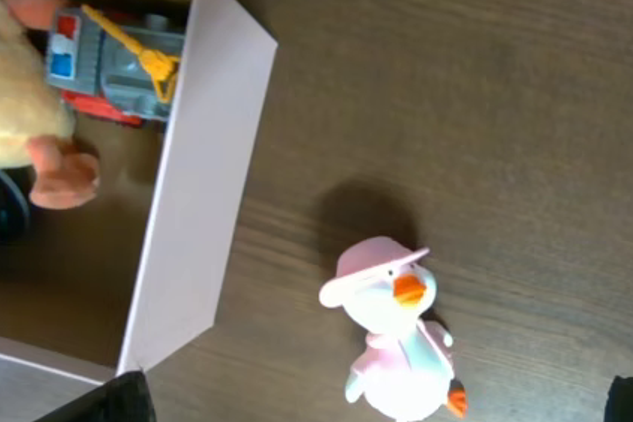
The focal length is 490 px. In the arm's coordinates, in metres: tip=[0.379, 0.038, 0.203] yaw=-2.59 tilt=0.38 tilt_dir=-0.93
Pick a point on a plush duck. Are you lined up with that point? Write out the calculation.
Plush duck: at (382, 288)
Going straight down, the gripper lands at: (399, 272)
Gap right in the image ≈ -0.010 m
Gap up in the image ≈ -0.008 m
Image right, in the arm's axes = (cos(yaw), sin(yaw)) = (cos(-2.59), sin(-2.59)) = (-0.852, -0.524)
Image up, in the arm's axes = (-sin(yaw), cos(yaw)) = (0.524, -0.852)
Move = gap right × image right + gap up × image up = -0.010 × (-0.852, -0.524) + (-0.008) × (0.524, -0.852) = (0.004, 0.012) m
Target = tip + move = (0.379, 0.038) + (0.004, 0.012) = (0.383, 0.050) m
Length of the move = √(0.004² + 0.012²) = 0.013 m
Lined up (within 0.02 m)? 0.013 < 0.02, so yes
